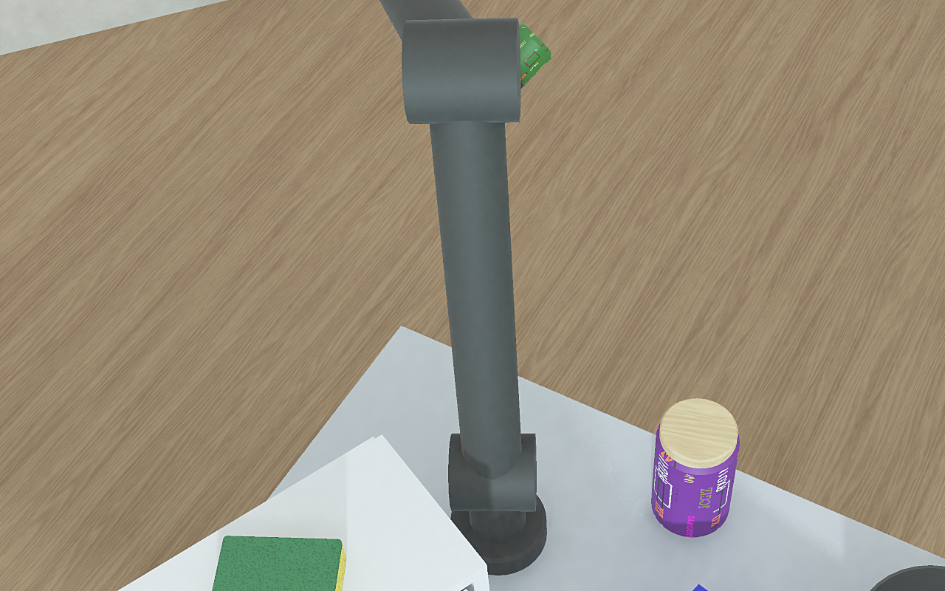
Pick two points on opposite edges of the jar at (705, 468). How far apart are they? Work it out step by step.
Physical size ≈ 8.2 cm
Edge pixels: (654, 464), (734, 471)
Size in the image = √((734 − 654)² + (471 − 464)²) = 80 px
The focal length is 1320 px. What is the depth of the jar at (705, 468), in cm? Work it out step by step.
Depth = focal length × physical size / size in the image = 1320 × 8.2 / 80 = 135.3 cm
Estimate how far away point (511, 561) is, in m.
1.397
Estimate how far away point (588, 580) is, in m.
1.410
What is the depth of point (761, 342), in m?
2.642
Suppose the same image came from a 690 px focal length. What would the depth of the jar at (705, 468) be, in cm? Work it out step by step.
Depth = focal length × physical size / size in the image = 690 × 8.2 / 80 = 70.7 cm
